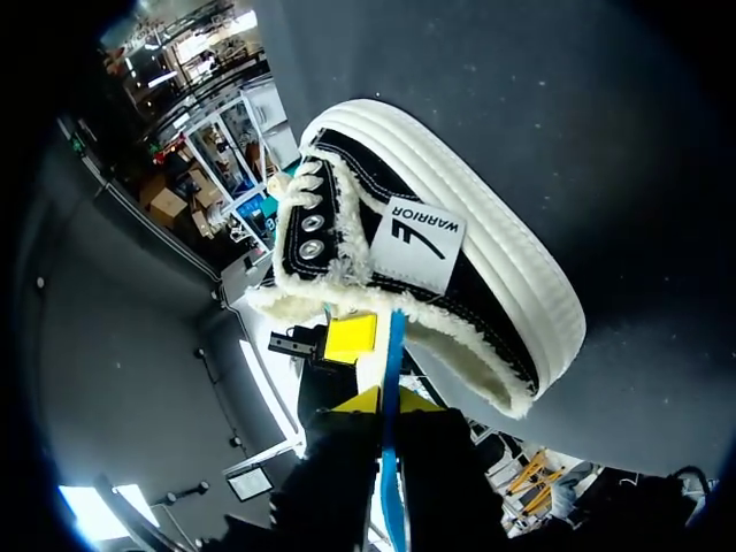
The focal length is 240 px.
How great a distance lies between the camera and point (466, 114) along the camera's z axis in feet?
0.274

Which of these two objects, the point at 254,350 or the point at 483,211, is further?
the point at 254,350

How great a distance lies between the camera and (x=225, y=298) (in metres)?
3.361

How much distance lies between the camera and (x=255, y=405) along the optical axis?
113.11 inches

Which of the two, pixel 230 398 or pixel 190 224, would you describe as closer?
pixel 190 224

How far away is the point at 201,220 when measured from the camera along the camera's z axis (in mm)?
2061

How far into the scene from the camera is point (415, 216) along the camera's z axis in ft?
0.323

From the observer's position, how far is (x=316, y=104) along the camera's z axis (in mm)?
216

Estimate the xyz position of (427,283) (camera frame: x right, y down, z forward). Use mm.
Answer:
(17, -4, 93)

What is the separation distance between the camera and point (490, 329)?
9.0 cm

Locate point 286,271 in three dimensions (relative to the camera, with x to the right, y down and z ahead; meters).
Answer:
(-0.043, -0.009, 0.100)

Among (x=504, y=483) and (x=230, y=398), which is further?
(x=230, y=398)

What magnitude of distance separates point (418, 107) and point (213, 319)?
4.252m

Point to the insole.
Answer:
[392,334]

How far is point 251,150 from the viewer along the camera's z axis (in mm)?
2054

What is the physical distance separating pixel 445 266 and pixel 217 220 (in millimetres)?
3075

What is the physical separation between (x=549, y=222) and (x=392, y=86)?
0.117 m

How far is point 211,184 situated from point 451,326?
110.87 inches
